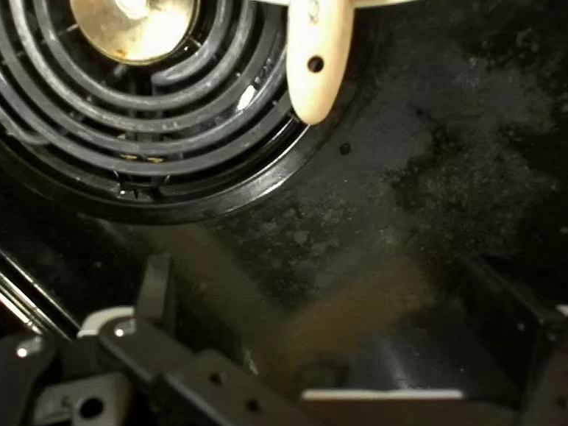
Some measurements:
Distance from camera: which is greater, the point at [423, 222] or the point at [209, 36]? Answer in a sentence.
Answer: Checking the point at [423, 222] against the point at [209, 36], the farther from the camera turns out to be the point at [423, 222].
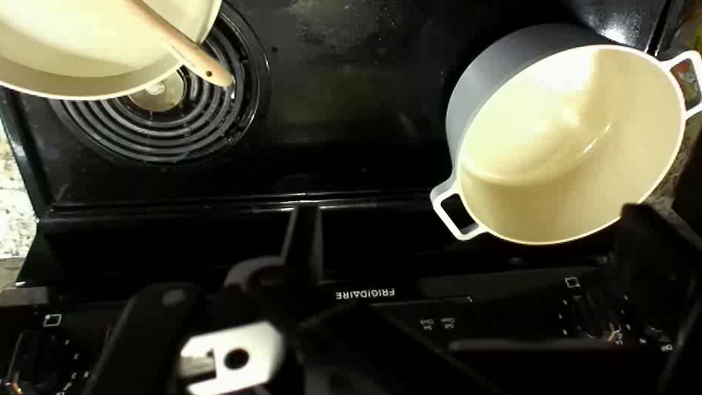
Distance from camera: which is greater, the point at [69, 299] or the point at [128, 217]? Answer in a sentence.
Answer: Checking the point at [69, 299] against the point at [128, 217], the farther from the camera turns out to be the point at [128, 217].
